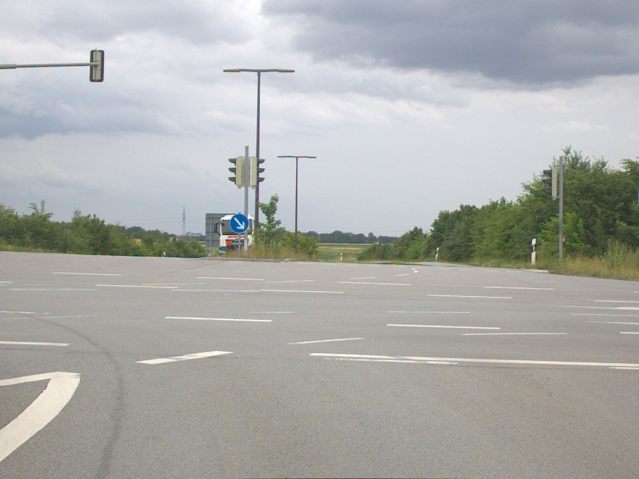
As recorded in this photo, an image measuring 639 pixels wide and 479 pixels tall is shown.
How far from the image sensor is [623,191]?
48.5 meters

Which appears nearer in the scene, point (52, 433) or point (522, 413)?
point (52, 433)

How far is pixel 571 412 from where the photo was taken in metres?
10.9

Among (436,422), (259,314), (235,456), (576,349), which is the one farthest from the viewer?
(259,314)

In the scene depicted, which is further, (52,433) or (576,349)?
(576,349)

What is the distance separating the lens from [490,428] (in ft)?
32.4

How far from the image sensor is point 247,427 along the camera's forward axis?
955 cm

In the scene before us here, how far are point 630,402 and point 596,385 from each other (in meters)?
1.00

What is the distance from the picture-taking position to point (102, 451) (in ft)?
28.0

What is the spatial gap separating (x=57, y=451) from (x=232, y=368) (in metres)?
4.35

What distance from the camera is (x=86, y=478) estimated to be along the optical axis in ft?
25.4

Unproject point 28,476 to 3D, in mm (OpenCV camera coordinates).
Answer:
(-1653, 1336, 7803)

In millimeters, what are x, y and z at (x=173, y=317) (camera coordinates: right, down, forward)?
(-1925, 1017, 18095)

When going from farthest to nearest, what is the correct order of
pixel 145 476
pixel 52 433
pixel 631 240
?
pixel 631 240, pixel 52 433, pixel 145 476

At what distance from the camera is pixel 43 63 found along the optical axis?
44.1 metres

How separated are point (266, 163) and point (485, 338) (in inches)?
1091

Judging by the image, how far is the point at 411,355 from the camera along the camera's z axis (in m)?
14.4

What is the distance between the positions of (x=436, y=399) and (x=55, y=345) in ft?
15.8

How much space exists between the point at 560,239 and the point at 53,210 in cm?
2790

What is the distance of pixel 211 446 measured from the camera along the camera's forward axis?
884 centimetres

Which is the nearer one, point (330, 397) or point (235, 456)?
point (235, 456)

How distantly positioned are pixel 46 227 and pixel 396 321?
48.8 meters

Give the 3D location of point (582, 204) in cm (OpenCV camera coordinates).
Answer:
(965, -125, 5002)
